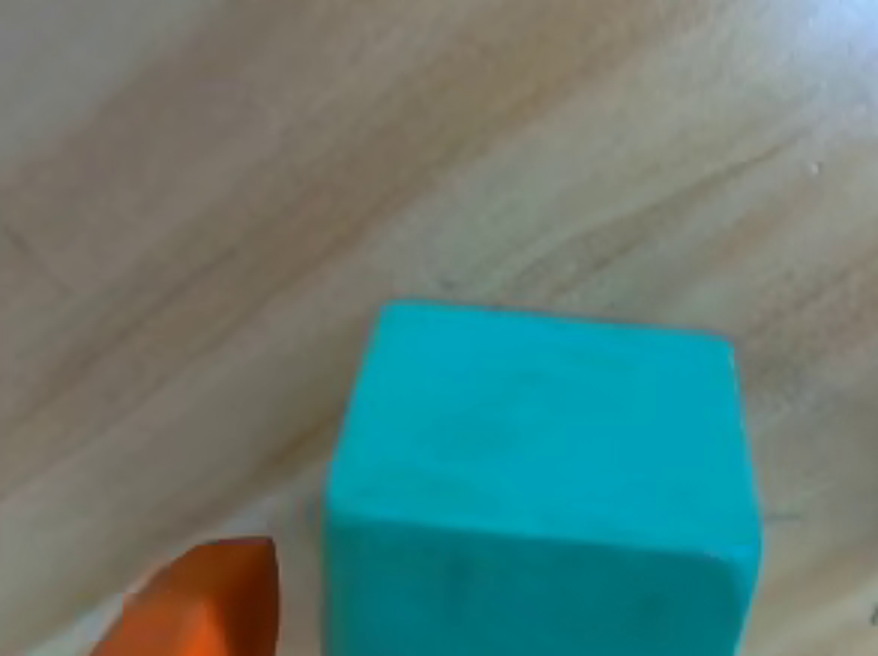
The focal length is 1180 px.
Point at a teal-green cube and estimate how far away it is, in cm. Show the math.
Location: (543, 513)
Opposite edges: (324, 544), (754, 587)
Size in the image = √((754 - 324)² + (587 - 544)²) = 432 px
Real size ≈ 3.9 cm
Distance from the camera = focal length × real size / size in the image = 1180 × 3.9 / 432 = 10.7 cm
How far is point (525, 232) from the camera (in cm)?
13.1
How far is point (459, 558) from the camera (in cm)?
10.8
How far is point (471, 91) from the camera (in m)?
0.122
